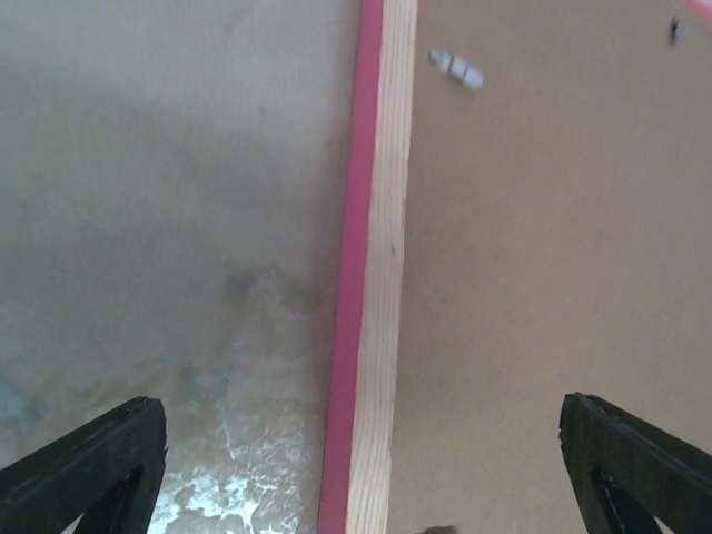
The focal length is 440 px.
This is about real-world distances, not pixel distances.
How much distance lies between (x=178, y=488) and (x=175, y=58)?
0.129 meters

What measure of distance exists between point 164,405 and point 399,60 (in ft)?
0.460

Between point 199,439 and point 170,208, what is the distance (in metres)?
0.069

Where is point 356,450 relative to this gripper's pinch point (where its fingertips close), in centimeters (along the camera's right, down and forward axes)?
(-0.2, 2.3, 3.9)

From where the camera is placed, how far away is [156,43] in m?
0.133

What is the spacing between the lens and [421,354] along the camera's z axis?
0.510 ft

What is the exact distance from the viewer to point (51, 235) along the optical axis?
0.115m

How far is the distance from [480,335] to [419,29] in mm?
123

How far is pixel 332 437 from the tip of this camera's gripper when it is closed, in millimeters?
52

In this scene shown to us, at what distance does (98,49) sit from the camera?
125 millimetres

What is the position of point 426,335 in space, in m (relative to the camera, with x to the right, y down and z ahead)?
(0.025, 0.024, 0.157)

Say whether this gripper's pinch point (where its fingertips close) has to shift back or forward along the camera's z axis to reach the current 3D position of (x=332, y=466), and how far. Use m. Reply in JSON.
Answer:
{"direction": "forward", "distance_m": 0.044}

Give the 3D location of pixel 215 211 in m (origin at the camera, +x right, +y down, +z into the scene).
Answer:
(-0.044, -0.018, 0.136)

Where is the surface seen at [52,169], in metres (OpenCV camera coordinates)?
(-0.083, -0.027, 0.117)

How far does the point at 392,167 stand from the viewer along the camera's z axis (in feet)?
0.497

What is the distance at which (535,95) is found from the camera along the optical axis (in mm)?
198

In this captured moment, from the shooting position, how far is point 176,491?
0.122 meters

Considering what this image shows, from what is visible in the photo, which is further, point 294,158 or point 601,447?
point 294,158

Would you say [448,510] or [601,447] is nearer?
[601,447]

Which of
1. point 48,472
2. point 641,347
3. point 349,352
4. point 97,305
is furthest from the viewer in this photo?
point 641,347

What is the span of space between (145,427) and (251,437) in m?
0.051

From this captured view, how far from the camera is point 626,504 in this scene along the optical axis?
0.257 ft

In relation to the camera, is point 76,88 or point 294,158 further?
point 294,158

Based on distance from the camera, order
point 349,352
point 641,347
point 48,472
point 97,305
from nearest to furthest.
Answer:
point 48,472 < point 97,305 < point 349,352 < point 641,347

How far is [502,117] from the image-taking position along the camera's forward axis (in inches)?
7.27

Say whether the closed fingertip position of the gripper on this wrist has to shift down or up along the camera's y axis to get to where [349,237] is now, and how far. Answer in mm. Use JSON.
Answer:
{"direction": "up", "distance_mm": 45}

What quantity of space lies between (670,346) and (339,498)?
20.6 centimetres
